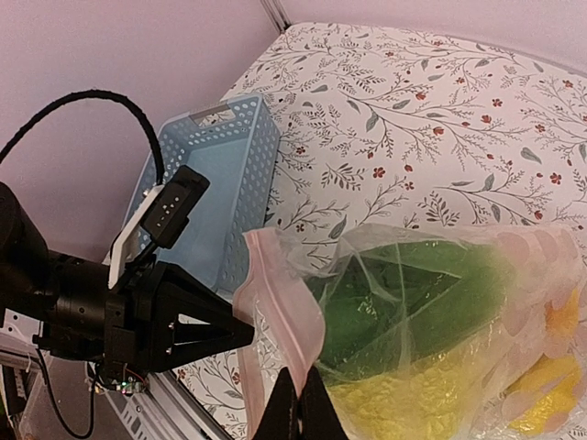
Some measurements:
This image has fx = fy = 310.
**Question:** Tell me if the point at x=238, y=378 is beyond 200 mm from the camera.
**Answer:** yes

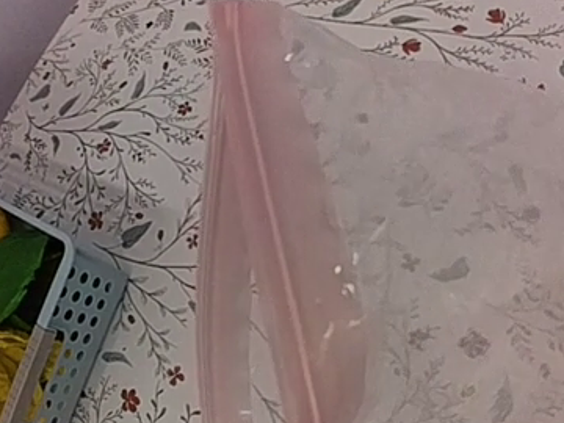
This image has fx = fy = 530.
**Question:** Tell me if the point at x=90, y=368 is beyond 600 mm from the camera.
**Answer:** no

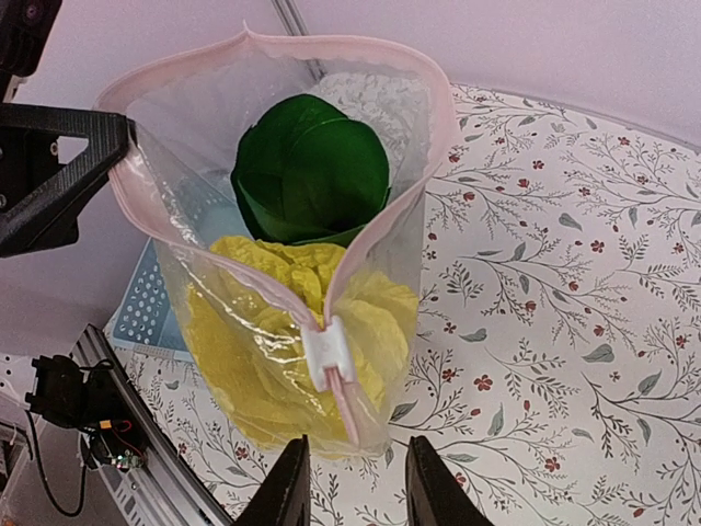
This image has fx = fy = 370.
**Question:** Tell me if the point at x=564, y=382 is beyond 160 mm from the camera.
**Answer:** yes

